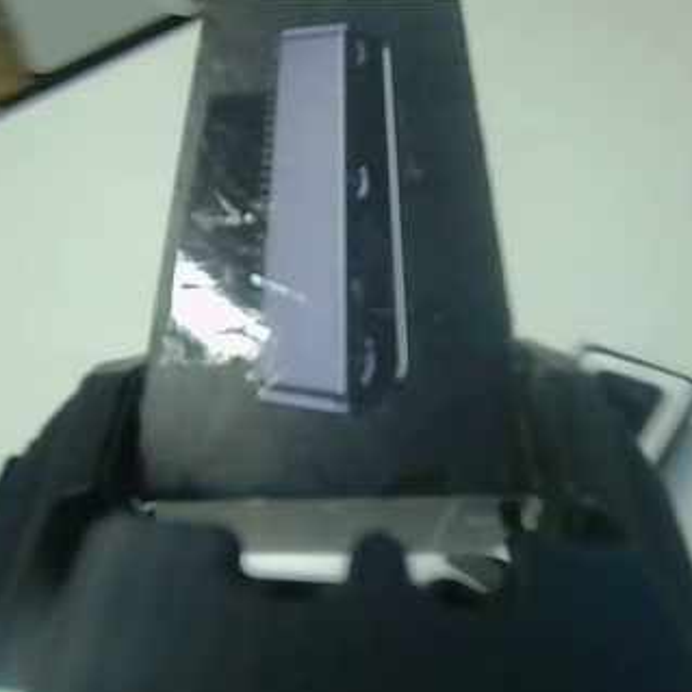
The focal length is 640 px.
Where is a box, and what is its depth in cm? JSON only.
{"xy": [328, 363], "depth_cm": 9.2}
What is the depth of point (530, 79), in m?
0.459
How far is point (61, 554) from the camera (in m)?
0.071
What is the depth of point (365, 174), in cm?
10.8
